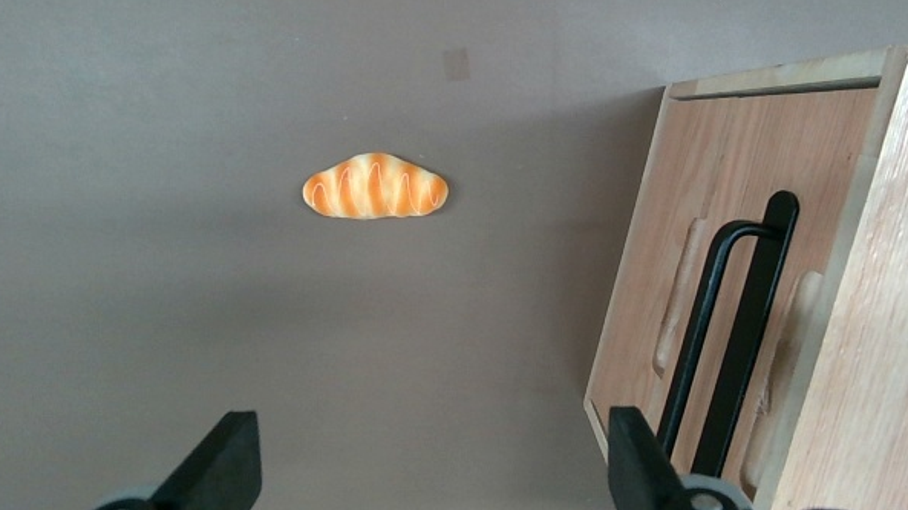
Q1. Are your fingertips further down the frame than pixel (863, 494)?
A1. No.

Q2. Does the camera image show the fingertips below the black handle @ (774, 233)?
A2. Yes.

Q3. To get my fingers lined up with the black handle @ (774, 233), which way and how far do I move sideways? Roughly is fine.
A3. Roughly 18 centimeters right for the black handle @ (774, 233).

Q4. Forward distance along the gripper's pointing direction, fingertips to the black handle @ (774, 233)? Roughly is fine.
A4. About 16 centimeters.

